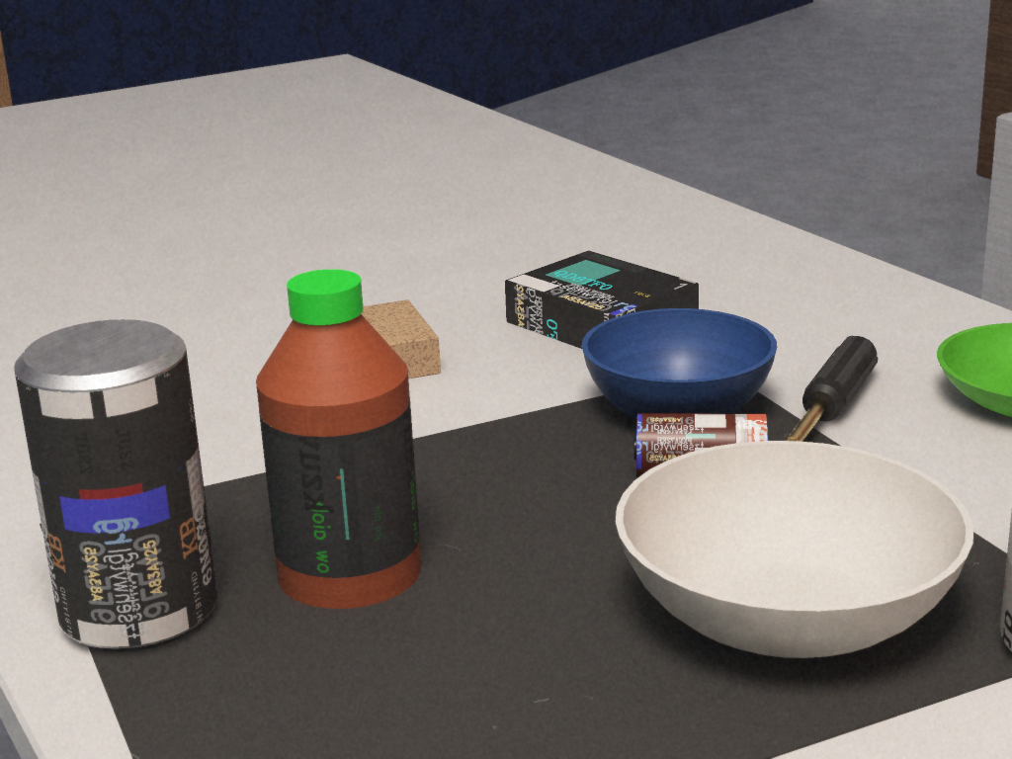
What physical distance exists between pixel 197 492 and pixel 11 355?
35.5cm

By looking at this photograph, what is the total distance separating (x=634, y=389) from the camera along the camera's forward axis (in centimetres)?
78.9

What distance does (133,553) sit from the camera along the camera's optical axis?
62.7 centimetres

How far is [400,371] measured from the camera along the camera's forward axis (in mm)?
657

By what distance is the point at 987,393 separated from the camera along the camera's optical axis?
2.606 feet

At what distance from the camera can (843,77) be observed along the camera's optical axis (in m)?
4.49

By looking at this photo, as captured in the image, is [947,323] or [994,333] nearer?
[994,333]

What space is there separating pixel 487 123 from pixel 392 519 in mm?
798

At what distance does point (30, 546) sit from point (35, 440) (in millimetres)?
135

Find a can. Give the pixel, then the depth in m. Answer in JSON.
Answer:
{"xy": [119, 482], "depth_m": 0.614}

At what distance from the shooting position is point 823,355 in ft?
2.96

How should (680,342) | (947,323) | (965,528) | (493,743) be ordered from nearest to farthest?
(493,743) < (965,528) < (680,342) < (947,323)

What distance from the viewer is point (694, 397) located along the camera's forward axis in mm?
784

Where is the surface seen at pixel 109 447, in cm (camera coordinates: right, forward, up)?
(-15.1, 60.8, -2.6)

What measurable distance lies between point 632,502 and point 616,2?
13.607 ft

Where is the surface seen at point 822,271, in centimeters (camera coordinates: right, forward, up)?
(20.4, 102.9, 7.0)

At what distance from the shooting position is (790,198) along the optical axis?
3484 millimetres

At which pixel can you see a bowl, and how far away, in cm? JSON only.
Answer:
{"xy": [679, 357], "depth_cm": 86.7}

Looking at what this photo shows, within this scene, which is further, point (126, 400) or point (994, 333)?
point (994, 333)
